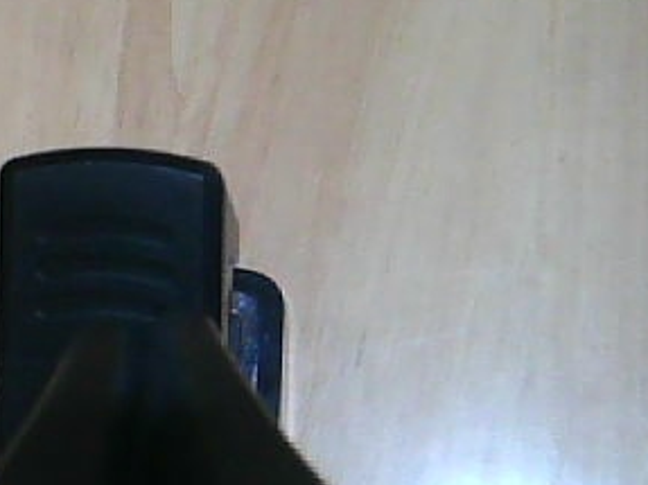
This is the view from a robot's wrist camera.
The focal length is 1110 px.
Q1. What depth does the camera see the spot at 448,134 at in cm? Roughly is fine. Leave out the unit.
A1. 25

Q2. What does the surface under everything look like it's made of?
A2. It looks like pale wood or a wood-effect laminate.

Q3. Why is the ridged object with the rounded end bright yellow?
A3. It isn't yellow; it's a dark blue-black colour.

Q4. Along the viewing direction, how far away is the spot at 425,445 in cm? Roughly is fine. Leave out the unit.
A4. 23

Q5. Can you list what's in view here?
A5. A dark ridged object like a stapler, dark gripper fingers, a wood-grained surface

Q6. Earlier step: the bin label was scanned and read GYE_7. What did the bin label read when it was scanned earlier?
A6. GYE_7

